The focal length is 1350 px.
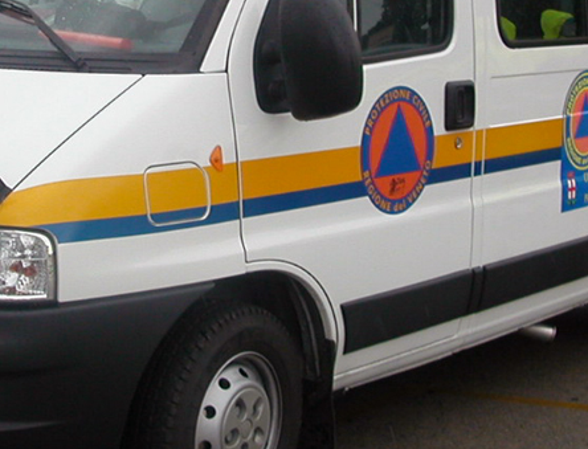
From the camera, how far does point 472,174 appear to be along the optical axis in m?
5.11

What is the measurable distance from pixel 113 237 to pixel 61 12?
909mm

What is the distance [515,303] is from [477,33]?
3.70 ft

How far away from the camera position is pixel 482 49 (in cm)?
511

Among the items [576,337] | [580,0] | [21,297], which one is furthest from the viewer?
[576,337]

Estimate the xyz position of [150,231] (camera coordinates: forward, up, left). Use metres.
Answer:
(3.87, -0.02, 0.41)

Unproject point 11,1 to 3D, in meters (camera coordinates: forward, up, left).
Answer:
(4.28, 0.72, 0.91)

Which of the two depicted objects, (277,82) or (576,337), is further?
(576,337)

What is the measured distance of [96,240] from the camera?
12.2 feet

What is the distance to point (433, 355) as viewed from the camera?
5.14 m

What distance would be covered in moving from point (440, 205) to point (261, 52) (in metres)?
1.13

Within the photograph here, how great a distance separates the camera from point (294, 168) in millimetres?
4288

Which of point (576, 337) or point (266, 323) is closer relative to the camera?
point (266, 323)

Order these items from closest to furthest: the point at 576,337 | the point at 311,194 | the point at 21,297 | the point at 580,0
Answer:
the point at 21,297 < the point at 311,194 < the point at 580,0 < the point at 576,337

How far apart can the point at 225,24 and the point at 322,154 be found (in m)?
0.57

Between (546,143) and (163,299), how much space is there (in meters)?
2.22

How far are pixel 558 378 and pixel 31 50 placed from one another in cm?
332

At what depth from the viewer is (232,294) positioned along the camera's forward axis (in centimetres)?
423

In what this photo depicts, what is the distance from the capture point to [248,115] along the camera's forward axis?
4.12 m

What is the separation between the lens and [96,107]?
3847 mm

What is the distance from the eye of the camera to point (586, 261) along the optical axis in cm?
591

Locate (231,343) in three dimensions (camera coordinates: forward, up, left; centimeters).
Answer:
(413, -36, 19)

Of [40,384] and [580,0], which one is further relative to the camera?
[580,0]
